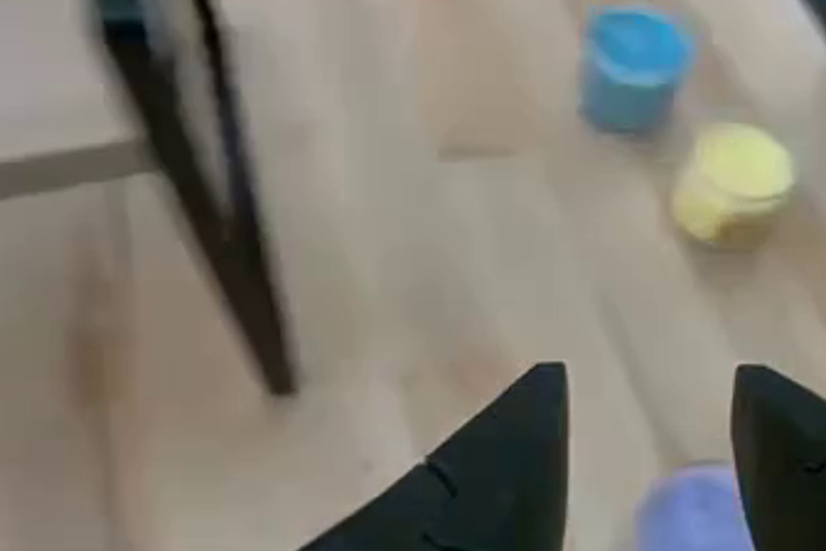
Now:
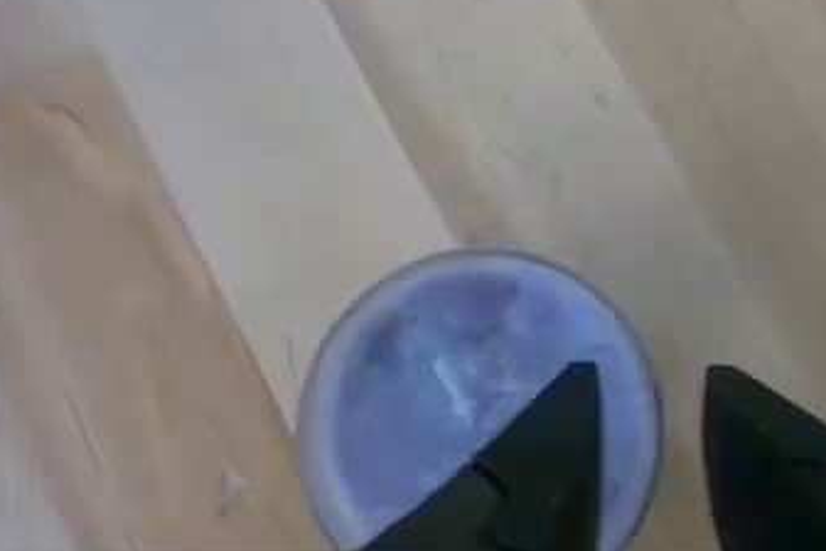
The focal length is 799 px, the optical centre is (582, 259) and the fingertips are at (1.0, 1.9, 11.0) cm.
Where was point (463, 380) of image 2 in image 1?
[706, 522]
